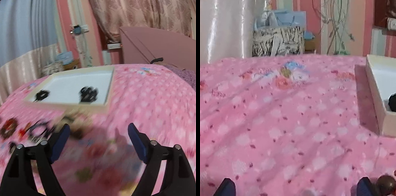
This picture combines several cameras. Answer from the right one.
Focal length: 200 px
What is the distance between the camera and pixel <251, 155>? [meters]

About 0.197 m

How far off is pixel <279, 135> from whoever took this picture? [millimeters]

About 231 mm

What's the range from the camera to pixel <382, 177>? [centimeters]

About 15.8 cm

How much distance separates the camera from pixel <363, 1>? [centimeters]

About 98.2 cm

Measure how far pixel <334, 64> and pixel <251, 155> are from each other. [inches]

About 12.2 in

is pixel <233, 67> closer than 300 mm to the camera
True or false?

False

